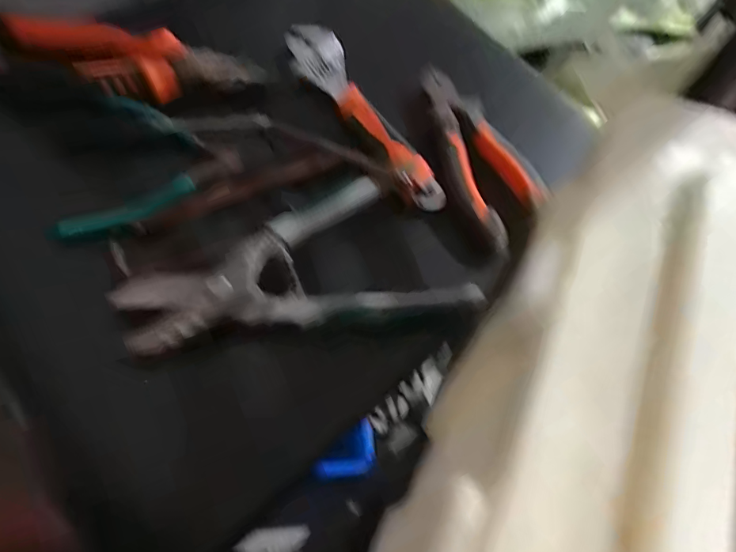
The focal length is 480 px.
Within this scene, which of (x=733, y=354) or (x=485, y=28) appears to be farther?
(x=485, y=28)

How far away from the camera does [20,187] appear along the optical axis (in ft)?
1.536

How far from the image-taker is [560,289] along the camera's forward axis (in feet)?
0.401

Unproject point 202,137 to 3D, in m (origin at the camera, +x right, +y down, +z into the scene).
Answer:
(-0.116, -0.098, 0.335)

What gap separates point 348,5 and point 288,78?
0.258 metres

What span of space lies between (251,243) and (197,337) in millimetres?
60

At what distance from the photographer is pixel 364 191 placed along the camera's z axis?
29.5 centimetres

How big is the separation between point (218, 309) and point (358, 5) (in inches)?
18.11

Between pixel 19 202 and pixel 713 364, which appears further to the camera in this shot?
pixel 19 202

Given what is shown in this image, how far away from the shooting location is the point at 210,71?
346 millimetres

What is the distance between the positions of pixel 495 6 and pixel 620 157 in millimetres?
549

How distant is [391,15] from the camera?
0.616 m

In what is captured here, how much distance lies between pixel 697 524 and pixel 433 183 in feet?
0.827

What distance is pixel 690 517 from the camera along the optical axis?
9.0 cm

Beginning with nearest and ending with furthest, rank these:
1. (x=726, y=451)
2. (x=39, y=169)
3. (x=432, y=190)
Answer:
(x=726, y=451), (x=432, y=190), (x=39, y=169)

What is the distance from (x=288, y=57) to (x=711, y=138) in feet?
0.943

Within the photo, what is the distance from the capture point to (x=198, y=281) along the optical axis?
0.846ft

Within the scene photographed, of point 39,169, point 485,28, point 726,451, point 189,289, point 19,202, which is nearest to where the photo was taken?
point 726,451

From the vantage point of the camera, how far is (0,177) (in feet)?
1.502

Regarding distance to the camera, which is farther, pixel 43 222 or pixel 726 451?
pixel 43 222

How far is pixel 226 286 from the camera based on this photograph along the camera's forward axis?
25.8 centimetres

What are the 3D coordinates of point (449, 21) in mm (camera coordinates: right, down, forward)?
(117, -362, 679)

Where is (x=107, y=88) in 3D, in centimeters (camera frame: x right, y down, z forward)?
(-18.2, -13.1, 33.4)
